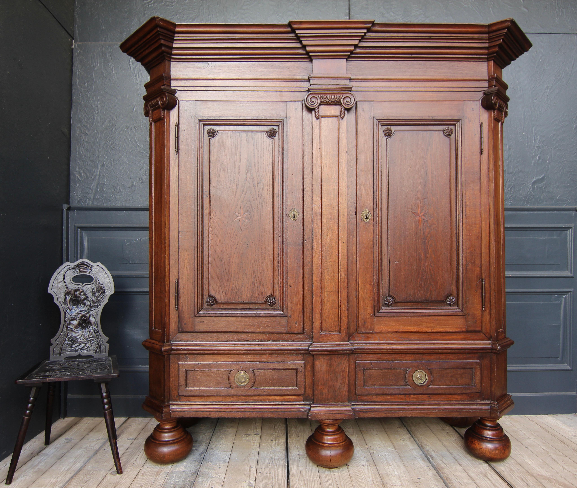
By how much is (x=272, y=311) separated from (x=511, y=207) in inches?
67.9

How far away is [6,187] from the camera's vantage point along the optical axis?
1.94 m

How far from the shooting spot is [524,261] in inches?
96.1

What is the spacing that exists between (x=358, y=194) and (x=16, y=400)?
6.66 ft

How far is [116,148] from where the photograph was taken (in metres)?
2.46

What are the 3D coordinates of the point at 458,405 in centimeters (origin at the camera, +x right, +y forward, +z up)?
(79, 176, -75)

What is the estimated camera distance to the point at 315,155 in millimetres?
1760

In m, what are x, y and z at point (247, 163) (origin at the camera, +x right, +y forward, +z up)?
(-0.19, 1.78, 0.38)

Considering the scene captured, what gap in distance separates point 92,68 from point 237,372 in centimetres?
214

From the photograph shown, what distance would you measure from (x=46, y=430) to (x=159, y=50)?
1.99 m

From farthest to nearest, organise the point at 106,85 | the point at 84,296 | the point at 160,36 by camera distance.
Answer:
the point at 106,85
the point at 84,296
the point at 160,36

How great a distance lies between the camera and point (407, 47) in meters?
1.76

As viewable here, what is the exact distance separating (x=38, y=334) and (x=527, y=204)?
309 centimetres

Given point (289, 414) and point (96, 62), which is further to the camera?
point (96, 62)

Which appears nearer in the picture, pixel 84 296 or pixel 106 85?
pixel 84 296

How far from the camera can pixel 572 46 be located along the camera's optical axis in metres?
2.49

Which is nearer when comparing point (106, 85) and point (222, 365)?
point (222, 365)

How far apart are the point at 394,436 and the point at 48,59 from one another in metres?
2.95

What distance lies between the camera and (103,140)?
2461mm

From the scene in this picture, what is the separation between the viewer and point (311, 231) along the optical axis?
1768mm

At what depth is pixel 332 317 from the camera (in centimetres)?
175

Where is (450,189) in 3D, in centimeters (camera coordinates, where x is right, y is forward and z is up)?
(76, 178, 25)

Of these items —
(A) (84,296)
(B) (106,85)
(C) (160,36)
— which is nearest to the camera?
(C) (160,36)
